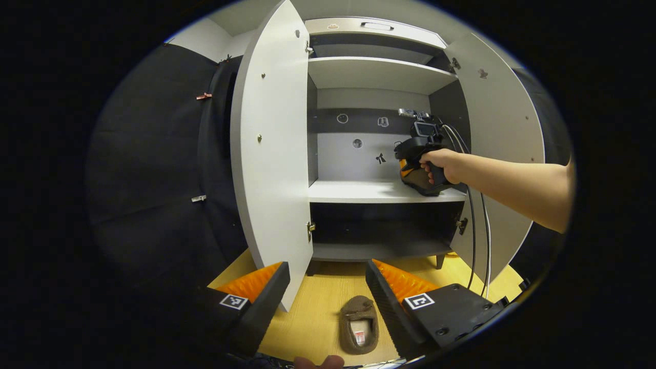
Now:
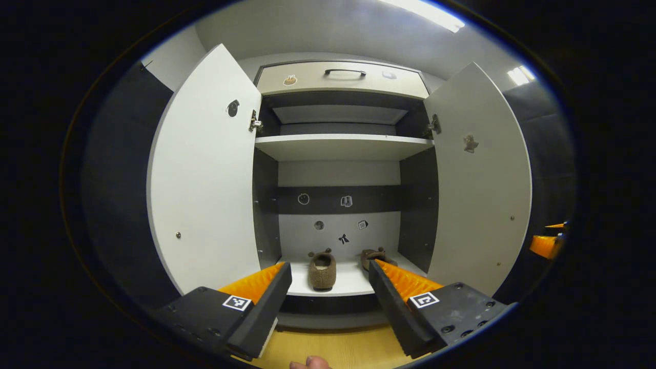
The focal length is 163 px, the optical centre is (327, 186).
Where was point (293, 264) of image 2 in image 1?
[332, 180]
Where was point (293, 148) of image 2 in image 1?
[339, 70]
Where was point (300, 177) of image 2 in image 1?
[339, 101]
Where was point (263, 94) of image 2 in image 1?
[310, 34]
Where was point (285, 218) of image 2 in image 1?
[324, 137]
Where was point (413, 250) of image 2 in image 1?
hidden
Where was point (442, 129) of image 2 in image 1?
[461, 66]
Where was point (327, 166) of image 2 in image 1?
[364, 92]
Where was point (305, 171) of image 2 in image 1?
[344, 96]
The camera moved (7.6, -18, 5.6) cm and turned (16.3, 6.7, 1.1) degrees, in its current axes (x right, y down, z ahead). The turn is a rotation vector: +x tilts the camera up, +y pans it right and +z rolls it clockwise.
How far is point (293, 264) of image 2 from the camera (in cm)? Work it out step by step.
In image 1: (332, 180)
Lens distortion: too large to triangulate
Depth ≈ 53.5 cm
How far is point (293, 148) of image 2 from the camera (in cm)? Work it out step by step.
In image 1: (339, 70)
Lens distortion: too large to triangulate
Depth ≈ 46.8 cm
